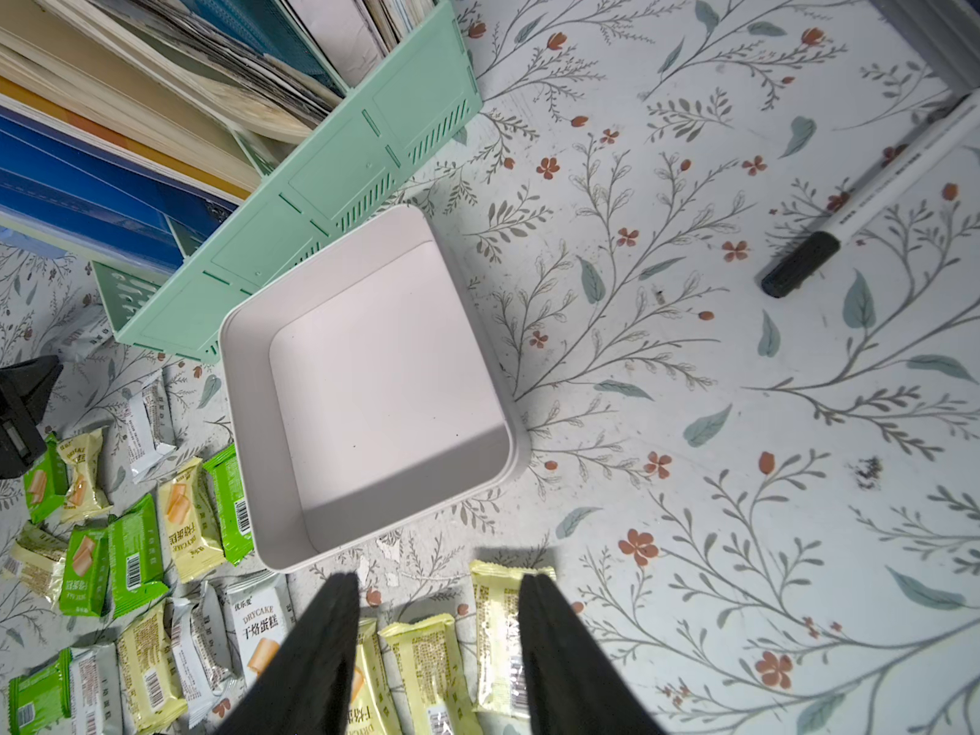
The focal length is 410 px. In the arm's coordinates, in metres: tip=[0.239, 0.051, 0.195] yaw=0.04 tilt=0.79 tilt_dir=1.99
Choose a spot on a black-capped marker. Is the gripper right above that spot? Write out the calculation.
Black-capped marker: pixel (884, 191)
Going straight down, the gripper lands at: (546, 518)
Offset right in the image ~ 0.193 m
Offset up in the image ~ 0.167 m
Image right, in the arm's axes = (cos(yaw), sin(yaw)) = (cos(0.04), sin(0.04)) = (0.999, 0.040)
Image up, in the arm's axes = (-sin(yaw), cos(yaw)) = (-0.040, 0.999)
Move = offset right * image right + offset up * image up = 0.193 * (0.999, 0.040) + 0.167 * (-0.040, 0.999) = (0.186, 0.175) m
New position = tip + move = (0.239, 0.051) + (0.186, 0.175) = (0.425, 0.226) m
Length of the move = sqrt(0.186**2 + 0.175**2) = 0.255 m
Lined up (within 0.02 m)? 0.255 >= 0.02, so no
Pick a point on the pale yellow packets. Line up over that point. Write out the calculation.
Pale yellow packets: pixel (498, 635)
Going straight down, the gripper lands at: (546, 518)
Offset right in the image ~ -0.029 m
Offset up in the image ~ -0.062 m
Image right, in the arm's axes = (cos(yaw), sin(yaw)) = (cos(0.04), sin(0.04)) = (0.999, 0.040)
Image up, in the arm's axes = (-sin(yaw), cos(yaw)) = (-0.040, 0.999)
Move = offset right * image right + offset up * image up = -0.029 * (0.999, 0.040) + (-0.062) * (-0.040, 0.999) = (-0.026, -0.063) m
New position = tip + move = (0.239, 0.051) + (-0.026, -0.063) = (0.213, -0.012) m
Length of the move = sqrt((-0.026)**2 + (-0.063)**2) = 0.068 m
Lined up to begin with (within 0.02 m)? 0.068 >= 0.02, so no
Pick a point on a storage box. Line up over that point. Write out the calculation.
Storage box: pixel (381, 381)
Going straight down, the gripper lands at: (546, 518)
Offset right in the image ~ -0.120 m
Offset up in the image ~ 0.092 m
Image right, in the arm's axes = (cos(yaw), sin(yaw)) = (cos(0.04), sin(0.04)) = (0.999, 0.040)
Image up, in the arm's axes = (-sin(yaw), cos(yaw)) = (-0.040, 0.999)
Move = offset right * image right + offset up * image up = -0.120 * (0.999, 0.040) + 0.092 * (-0.040, 0.999) = (-0.124, 0.087) m
New position = tip + move = (0.239, 0.051) + (-0.124, 0.087) = (0.115, 0.138) m
Length of the move = sqrt((-0.124)**2 + 0.087**2) = 0.151 m
Lined up to begin with (within 0.02 m)? 0.151 >= 0.02, so no
